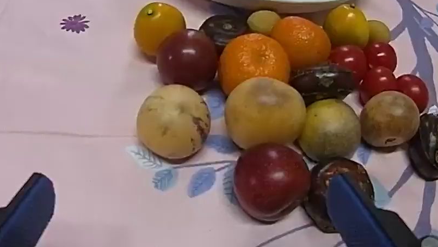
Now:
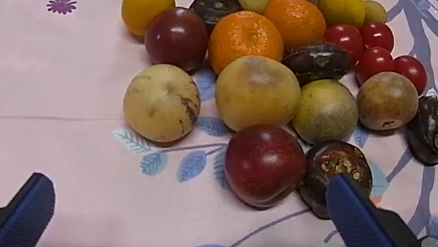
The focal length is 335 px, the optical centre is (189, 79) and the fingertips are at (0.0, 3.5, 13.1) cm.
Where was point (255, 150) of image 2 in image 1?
[263, 167]
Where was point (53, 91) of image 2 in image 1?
[66, 107]
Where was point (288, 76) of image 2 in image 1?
[294, 97]
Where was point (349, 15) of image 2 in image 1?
[353, 36]
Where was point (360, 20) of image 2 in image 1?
[364, 41]
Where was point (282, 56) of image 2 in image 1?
[289, 77]
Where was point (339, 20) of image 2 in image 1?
[344, 41]
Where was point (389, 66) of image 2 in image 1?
[391, 85]
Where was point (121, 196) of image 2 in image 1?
[132, 209]
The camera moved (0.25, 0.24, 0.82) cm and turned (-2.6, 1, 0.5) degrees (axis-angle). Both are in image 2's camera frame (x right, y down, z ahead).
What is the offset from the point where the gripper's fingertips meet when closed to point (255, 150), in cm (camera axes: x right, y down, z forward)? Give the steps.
Match in image 1: (263, 167)
Lens distortion: small
With the camera's turn undone = (263, 167) rotated by (2.6, -1, -0.5) degrees = (257, 150)
Shift in x = 257 - 255 = 2 px, too small to triangulate
Depth ≈ 14.4 cm
Right of the camera ≈ 3.0 cm
Down from the camera ≈ 3.1 cm
Offset = (right, down, depth) - fingertips = (3.0, 3.1, 14.4) - (0.0, 3.5, 13.1) = (3.0, -0.4, 1.3) cm
Is that point where the fingertips would close? maybe
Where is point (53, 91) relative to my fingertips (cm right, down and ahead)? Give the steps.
Match in image 1: (66, 107)
Lens distortion: small
With the camera's turn undone = (66, 107) rotated by (2.6, -1, -0.5) degrees = (60, 93)
Shift in x = 60 - 53 = 7 px, too small to triangulate
Depth ≈ 20.0 cm
Right of the camera ≈ -8.6 cm
Down from the camera ≈ 0.8 cm
Offset = (right, down, depth) - fingertips = (-8.6, 0.8, 20.0) - (0.0, 3.5, 13.1) = (-8.6, -2.7, 6.9) cm
Is that point where the fingertips would close? no
